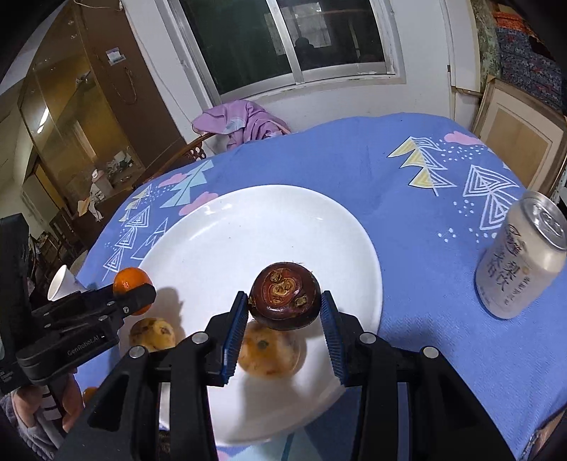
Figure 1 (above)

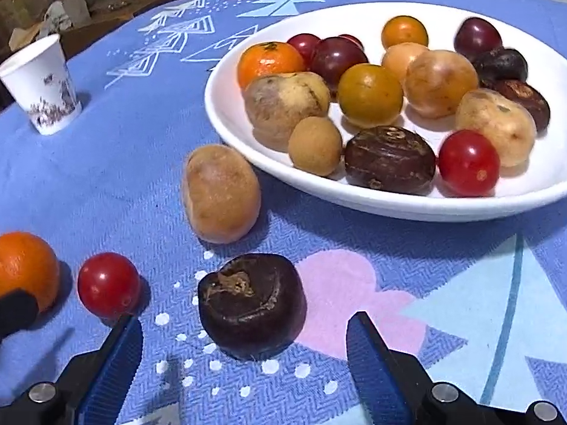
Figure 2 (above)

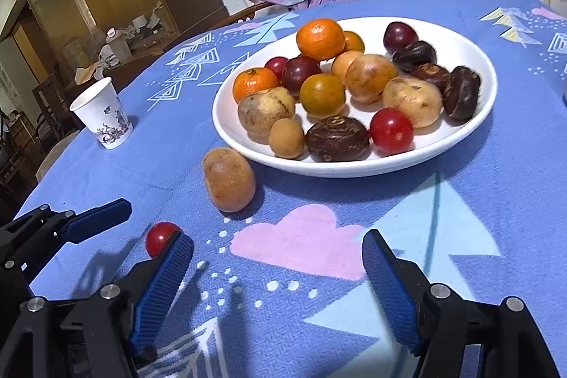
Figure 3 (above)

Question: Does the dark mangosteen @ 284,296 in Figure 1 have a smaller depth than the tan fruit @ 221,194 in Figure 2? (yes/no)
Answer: yes

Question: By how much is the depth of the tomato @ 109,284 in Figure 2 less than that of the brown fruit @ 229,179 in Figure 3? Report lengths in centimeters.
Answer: 2.6cm

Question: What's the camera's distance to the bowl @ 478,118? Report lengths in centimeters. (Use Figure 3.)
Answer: around 14.2cm

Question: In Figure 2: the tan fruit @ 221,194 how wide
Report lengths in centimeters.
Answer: around 3.5cm

